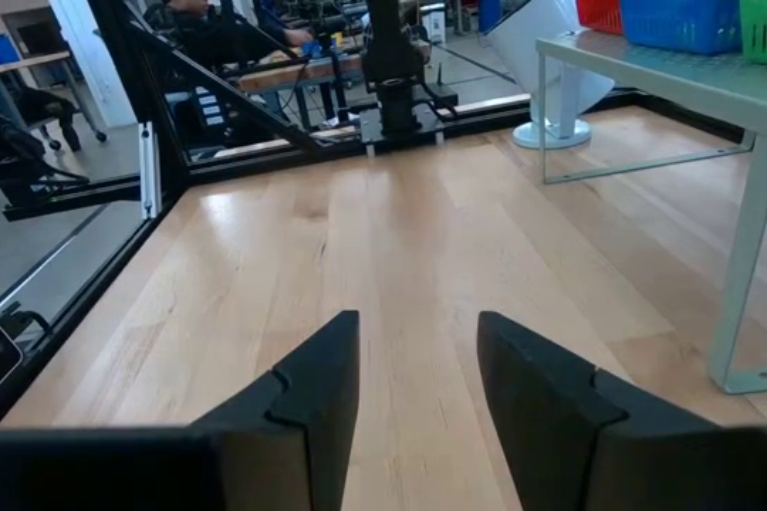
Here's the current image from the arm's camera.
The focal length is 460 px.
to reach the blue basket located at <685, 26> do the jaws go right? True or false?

true

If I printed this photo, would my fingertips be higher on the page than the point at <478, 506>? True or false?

true

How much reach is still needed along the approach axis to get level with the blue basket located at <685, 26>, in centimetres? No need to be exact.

21

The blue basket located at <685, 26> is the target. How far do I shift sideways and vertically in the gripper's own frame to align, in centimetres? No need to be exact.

17 right, then 9 up

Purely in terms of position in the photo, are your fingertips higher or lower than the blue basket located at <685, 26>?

lower

